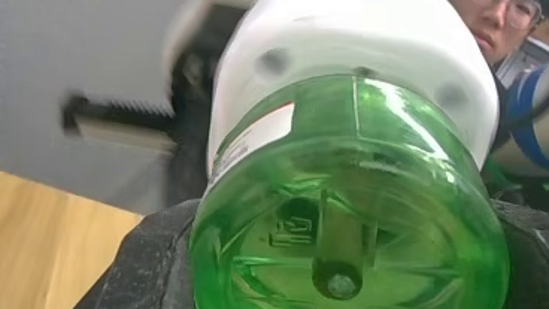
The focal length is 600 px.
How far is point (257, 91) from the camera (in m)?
0.11
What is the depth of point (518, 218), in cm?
8.1
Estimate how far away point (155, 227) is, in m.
0.08
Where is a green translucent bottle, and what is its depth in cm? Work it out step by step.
Position in the image: (352, 261)
Edges: (193, 235), (502, 235)
Size in the image = 502 - 193 = 309 px
Physical size ~ 4.0 cm
Depth = focal length * physical size / size in the image = 600 * 4.0 / 309 = 7.8 cm
